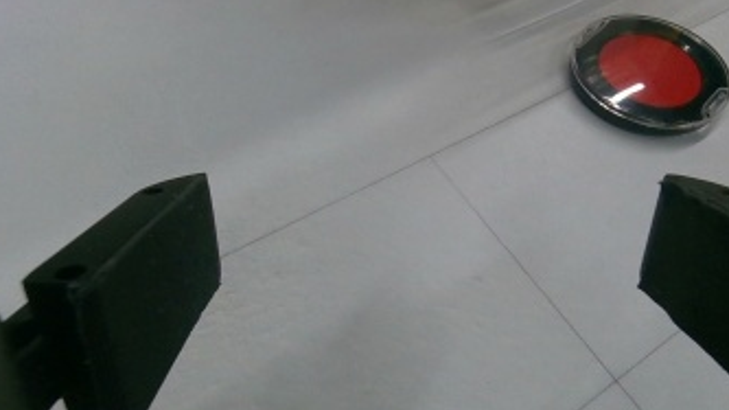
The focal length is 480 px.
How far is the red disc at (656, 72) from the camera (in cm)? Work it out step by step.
Actual size: about 4.0 cm
Endpoints: (600, 54), (699, 87)
Size in the image = sqrt((699 - 600)^2 + (87 - 54)^2) = 104 px
Depth = focal length * actual size / size in the image = 480 * 4.0 / 104 = 18.5 cm
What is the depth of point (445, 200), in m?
0.159
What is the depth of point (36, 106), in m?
0.172
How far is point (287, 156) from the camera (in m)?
0.166
